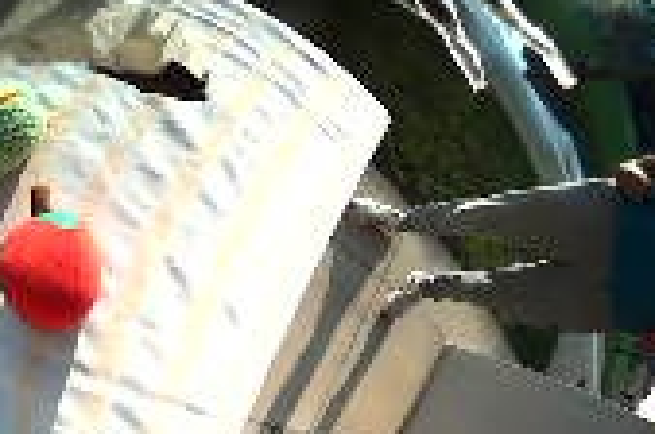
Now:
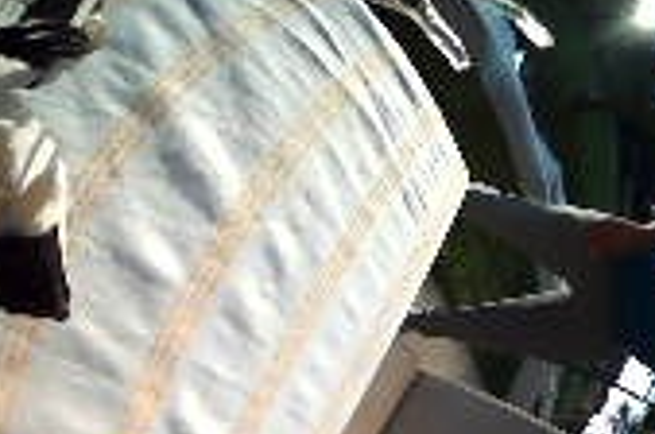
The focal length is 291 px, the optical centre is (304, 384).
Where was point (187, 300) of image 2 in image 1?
[179, 188]
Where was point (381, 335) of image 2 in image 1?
[322, 221]
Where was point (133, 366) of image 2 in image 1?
[149, 222]
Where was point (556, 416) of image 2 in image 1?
[600, 395]
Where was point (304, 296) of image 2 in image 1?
[251, 188]
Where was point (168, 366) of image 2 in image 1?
[168, 223]
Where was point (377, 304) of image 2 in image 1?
[313, 197]
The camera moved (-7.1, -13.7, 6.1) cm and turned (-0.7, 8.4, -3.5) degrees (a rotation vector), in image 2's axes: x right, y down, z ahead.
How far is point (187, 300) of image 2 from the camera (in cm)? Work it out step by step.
Same point in image 1: (179, 188)
Lens distortion: too large to triangulate
Depth by eye ≈ 12.5 cm
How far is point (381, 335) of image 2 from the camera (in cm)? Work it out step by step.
Same point in image 1: (322, 221)
Lens distortion: too large to triangulate
Depth by eye ≈ 21.8 cm
